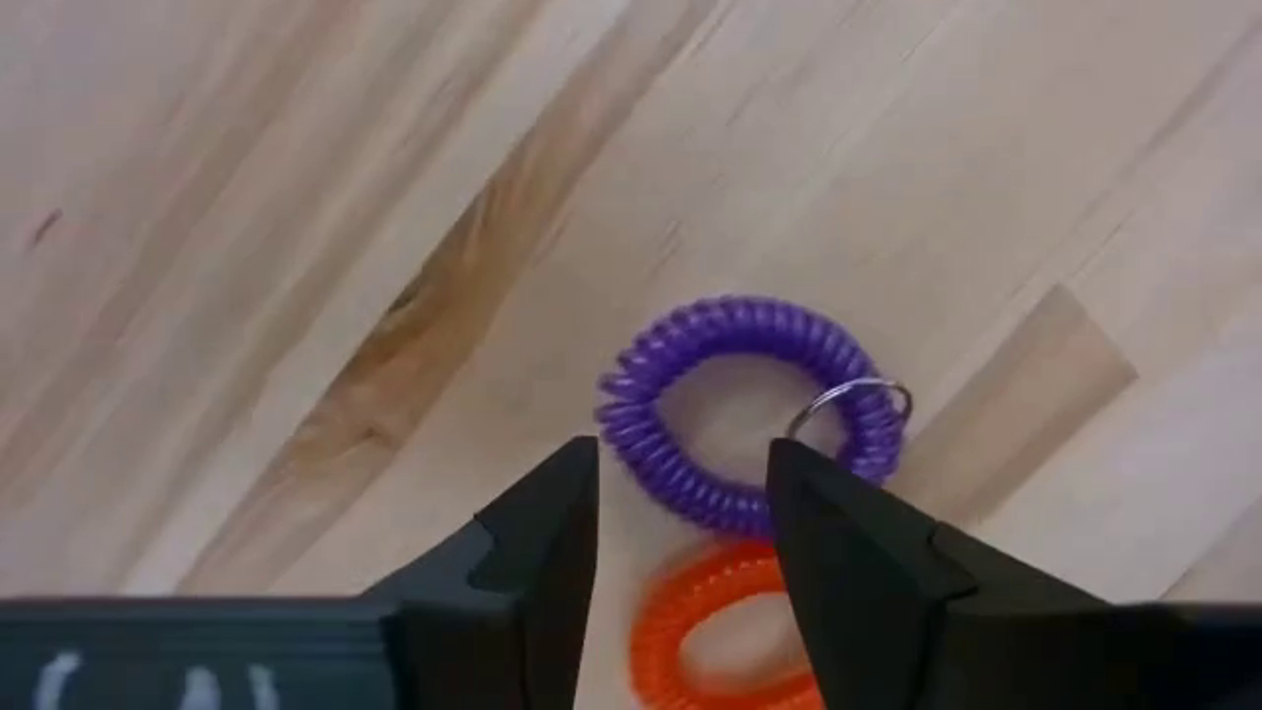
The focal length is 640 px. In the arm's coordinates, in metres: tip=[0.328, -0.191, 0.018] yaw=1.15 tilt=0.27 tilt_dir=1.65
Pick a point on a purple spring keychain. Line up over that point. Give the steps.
Purple spring keychain: pixel (651, 395)
Where the gripper would land: (685, 461)
Gap right in the image ~ -0.006 m
Gap up in the image ~ 0.011 m
Image right, in the arm's axes = (cos(yaw), sin(yaw)) = (cos(1.15), sin(1.15)) = (0.408, 0.913)
Image up, in the arm's axes = (-sin(yaw), cos(yaw)) = (-0.913, 0.408)
Move = gap right * image right + gap up * image up = -0.006 * (0.408, 0.913) + 0.011 * (-0.913, 0.408) = (-0.012, -0.001) m
Goal = tip + move = (0.328, -0.191) + (-0.012, -0.001) = (0.316, -0.192) m
Length of the move = sqrt((-0.012)**2 + (-0.001)**2) = 0.012 m
Already lined up (within 0.02 m)? 0.012 < 0.02, so yes
